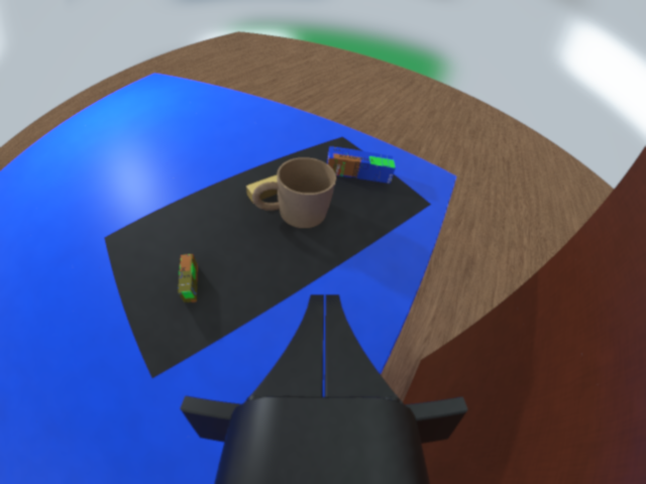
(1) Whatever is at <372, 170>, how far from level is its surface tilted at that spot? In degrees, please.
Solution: 90 deg
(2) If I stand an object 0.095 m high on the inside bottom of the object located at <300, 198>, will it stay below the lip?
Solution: no
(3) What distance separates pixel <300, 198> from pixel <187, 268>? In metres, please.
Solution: 0.158 m
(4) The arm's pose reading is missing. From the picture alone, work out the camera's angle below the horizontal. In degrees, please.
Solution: 52 deg
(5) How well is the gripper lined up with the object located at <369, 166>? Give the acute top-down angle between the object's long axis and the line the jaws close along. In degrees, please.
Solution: 2 deg
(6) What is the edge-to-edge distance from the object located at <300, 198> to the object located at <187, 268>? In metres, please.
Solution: 0.105 m
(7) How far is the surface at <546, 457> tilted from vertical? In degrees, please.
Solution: 0 deg
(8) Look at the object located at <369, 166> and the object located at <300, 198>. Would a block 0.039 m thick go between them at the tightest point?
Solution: yes
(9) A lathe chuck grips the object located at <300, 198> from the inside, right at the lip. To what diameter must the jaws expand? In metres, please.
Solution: 0.071 m
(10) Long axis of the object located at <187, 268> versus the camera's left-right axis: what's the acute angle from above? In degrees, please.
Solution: 78 deg
